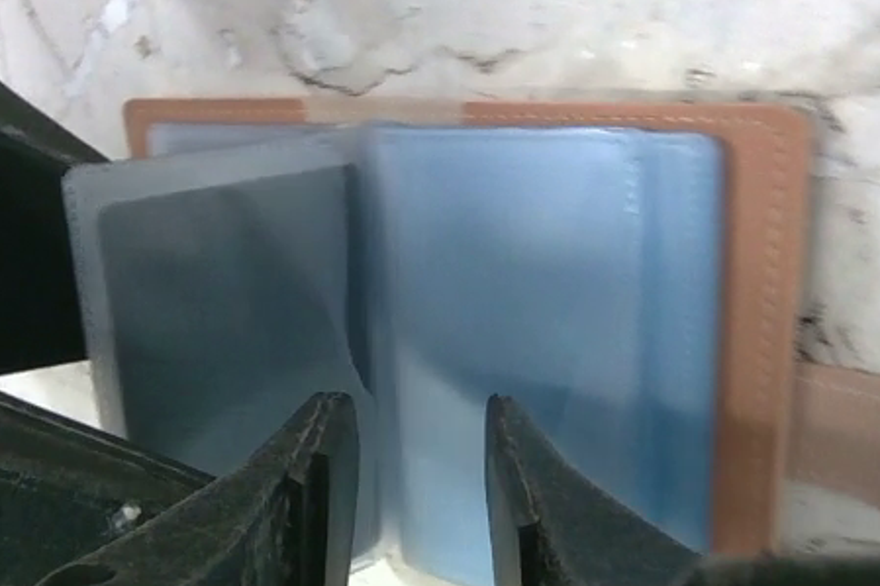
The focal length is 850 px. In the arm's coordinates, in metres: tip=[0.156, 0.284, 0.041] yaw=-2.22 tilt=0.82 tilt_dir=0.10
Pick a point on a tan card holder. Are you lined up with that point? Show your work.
Tan card holder: at (849, 430)
Spot straight below the gripper: (466, 387)
Gap right in the image ≈ 0.064 m
Gap up in the image ≈ 0.002 m
Image right, in the arm's axes = (cos(yaw), sin(yaw)) = (cos(-2.22), sin(-2.22)) = (-0.605, -0.797)
Image up, in the arm's axes = (-sin(yaw), cos(yaw)) = (0.797, -0.605)
Move = gap right × image right + gap up × image up = 0.064 × (-0.605, -0.797) + 0.002 × (0.797, -0.605) = (-0.037, -0.052) m
Target = tip + move = (0.156, 0.284) + (-0.037, -0.052) = (0.119, 0.232) m
Length of the move = √((-0.037)² + (-0.052)²) = 0.064 m
Lined up (within 0.02 m)? 0.064 ≥ 0.02, so no
